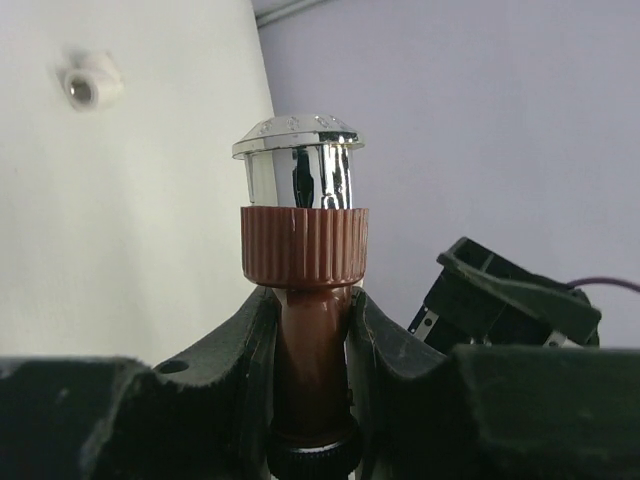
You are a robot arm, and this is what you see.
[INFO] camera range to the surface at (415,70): 811 millimetres
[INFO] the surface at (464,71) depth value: 781 millimetres
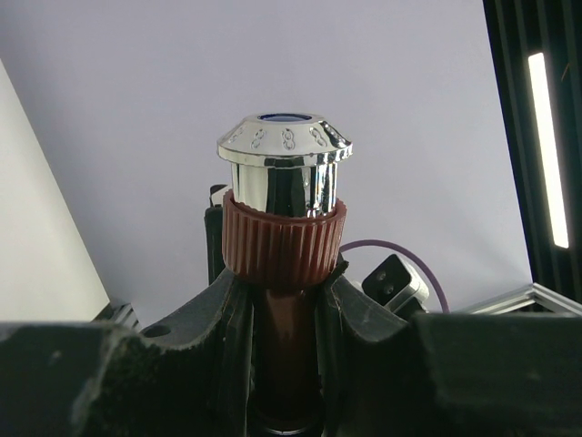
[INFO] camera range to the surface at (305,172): 94 millimetres
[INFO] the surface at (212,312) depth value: 87 millimetres
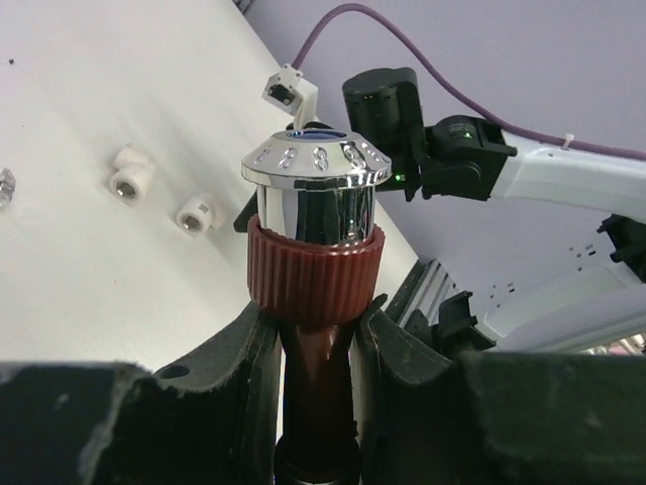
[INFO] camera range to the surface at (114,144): 456 millimetres
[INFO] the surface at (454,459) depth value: 43 millimetres
